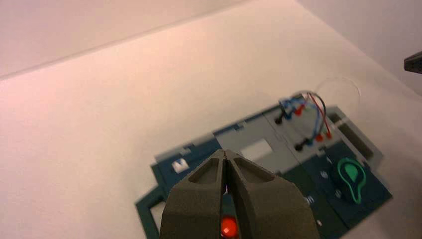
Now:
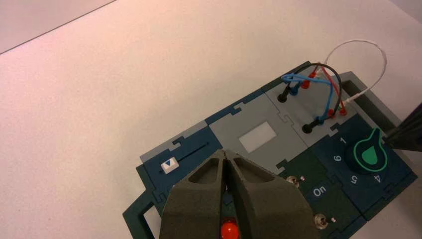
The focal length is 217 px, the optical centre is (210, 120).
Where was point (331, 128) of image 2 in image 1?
[319, 148]
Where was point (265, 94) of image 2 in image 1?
[264, 116]
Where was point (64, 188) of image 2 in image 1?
[76, 185]
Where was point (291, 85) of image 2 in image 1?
[286, 110]
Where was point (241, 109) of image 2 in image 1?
[243, 126]
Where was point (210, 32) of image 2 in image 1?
[219, 65]
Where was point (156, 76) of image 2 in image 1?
[169, 96]
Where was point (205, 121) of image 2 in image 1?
[212, 132]
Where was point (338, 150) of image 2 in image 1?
[325, 168]
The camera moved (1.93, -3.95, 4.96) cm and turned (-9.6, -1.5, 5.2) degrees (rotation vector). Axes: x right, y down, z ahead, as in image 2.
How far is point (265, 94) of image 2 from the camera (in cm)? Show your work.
Same point in image 1: (264, 116)
Lens distortion: small
Without the rotation = (264, 116) rotated by (9.6, 1.5, -5.2) degrees = (269, 74)
Parallax in y = 74 − 94 = -20 px
Pixels from centre = 74 − 120 = -46 px
Depth = (focal length × move down − pixels from centre × move ahead) / parallax = (217 × (-3.95) − (-46) × 4.96) / (-20) = (-857.15 − (-228.16)) / (-20) = -628.99 / (-20) = 31.4 cm
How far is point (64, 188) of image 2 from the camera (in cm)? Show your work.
Same point in image 1: (76, 185)
Lens distortion: small
Without the rotation = (76, 185) rotated by (9.6, 1.5, -5.2) degrees = (93, 157)
Parallax in y = 157 − 188 = -31 px
Pixels from centre = 157 − 120 = 37 px
Depth = (focal length × move down − pixels from centre × move ahead) / parallax = (217 × (-3.95) − 37 × 4.96) / (-31) = (-857.15 − 183.52) / (-31) = -1040.67 / (-31) = 33.6 cm
